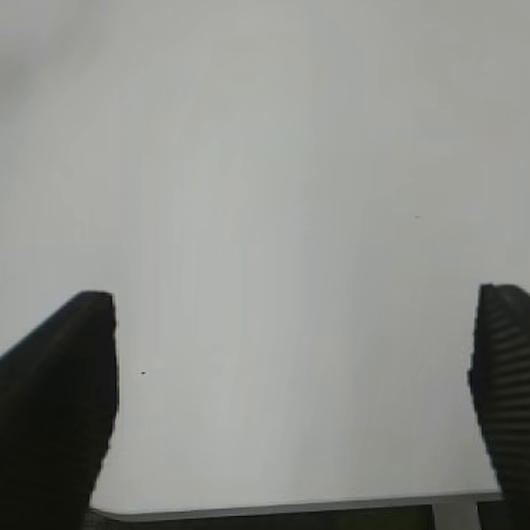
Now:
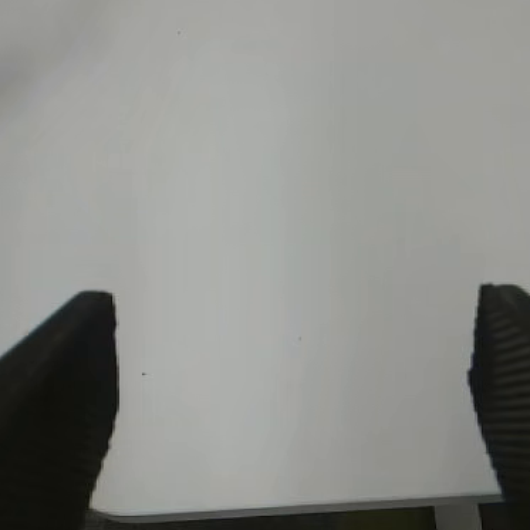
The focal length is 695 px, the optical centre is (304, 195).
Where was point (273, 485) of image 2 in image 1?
[272, 484]
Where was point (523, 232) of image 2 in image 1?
[522, 232]
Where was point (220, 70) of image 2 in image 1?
[220, 71]
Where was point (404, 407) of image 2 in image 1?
[403, 406]
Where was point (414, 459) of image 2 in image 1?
[413, 458]
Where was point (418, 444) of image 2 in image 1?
[417, 443]
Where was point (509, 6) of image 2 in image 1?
[508, 8]
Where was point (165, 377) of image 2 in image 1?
[164, 376]
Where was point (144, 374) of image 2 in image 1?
[143, 373]
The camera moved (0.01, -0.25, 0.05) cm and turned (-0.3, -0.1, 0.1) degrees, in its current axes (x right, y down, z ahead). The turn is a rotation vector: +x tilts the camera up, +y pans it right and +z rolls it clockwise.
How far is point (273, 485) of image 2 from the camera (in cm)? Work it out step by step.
Same point in image 1: (272, 484)
Lens distortion: small
Corrected for the turn = (272, 484) rotated by (0.3, 0.1, -0.1) degrees = (274, 480)
Shift in y = 480 - 485 = -5 px, too small to triangulate
Depth ≈ 33.0 cm
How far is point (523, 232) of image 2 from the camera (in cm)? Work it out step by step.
Same point in image 1: (522, 232)
Lens distortion: small
Corrected for the turn = (522, 232) rotated by (0.3, 0.1, -0.1) degrees = (523, 228)
Shift in y = 228 - 232 = -4 px, too small to triangulate
Depth ≈ 40.9 cm
